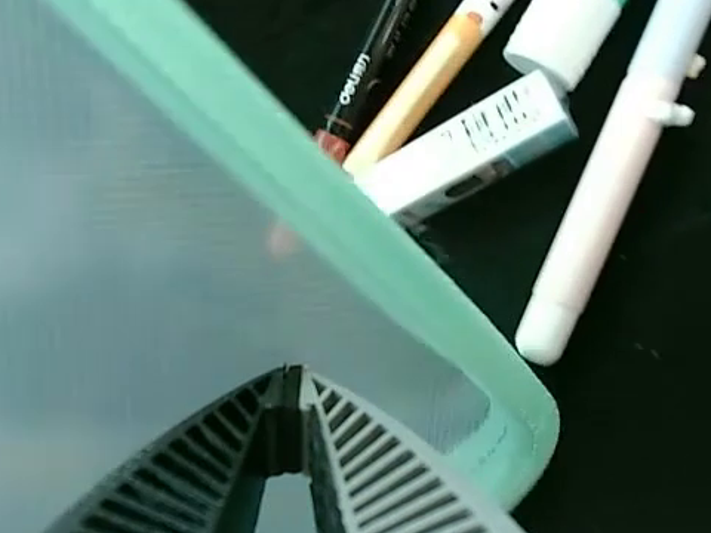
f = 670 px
Find the slim black pencil and give the pixel. -> <376, 36>
Can you see the orange pencil? True or false? -> true
Can the camera see the small white rectangular case right now? True or false? -> true
Please tell me the depth of the spot at <151, 475> as seen from the camera. -> 9.8 cm
Which sits further from the lens, the spot at <609, 453> or the spot at <382, 527>? -> the spot at <609, 453>
